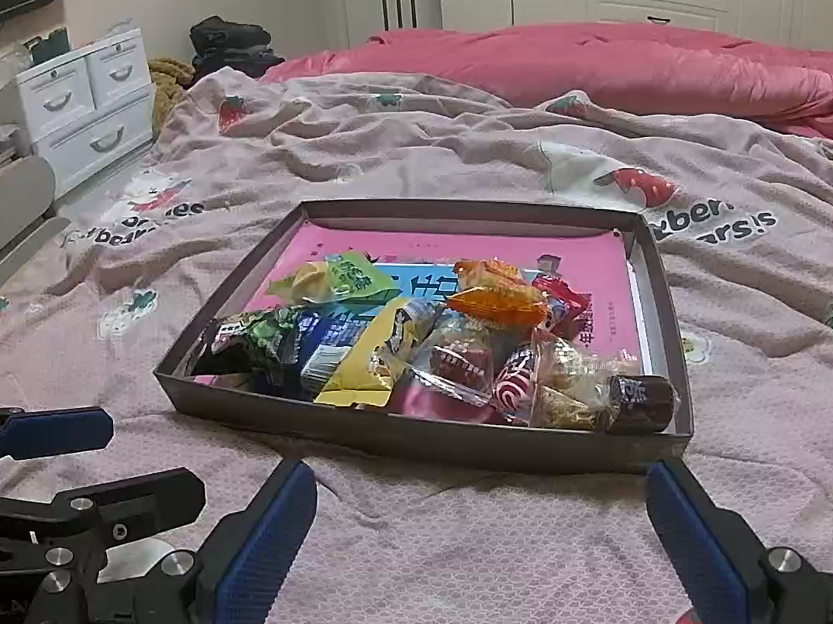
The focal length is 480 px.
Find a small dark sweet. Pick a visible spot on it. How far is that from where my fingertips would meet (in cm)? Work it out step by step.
Where the fingertips would meet: pixel (488, 464), depth ≈ 12.9 cm
Small dark sweet: pixel (642, 401), depth ≈ 19.3 cm
Forward = object depth - fingertip depth = 19.3 - 12.9 = 6.4 cm
Right of the fingertips ≈ 6.6 cm
Down from the fingertips ≈ -0.8 cm
Distance = sqrt(forward^2 + right^2 + down^2) = sqrt(6.4^2 + 6.6^2 + (-0.8)^2) = 9.2 cm
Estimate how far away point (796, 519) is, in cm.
16.5
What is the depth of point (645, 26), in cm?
119.7
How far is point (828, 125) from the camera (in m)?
0.686
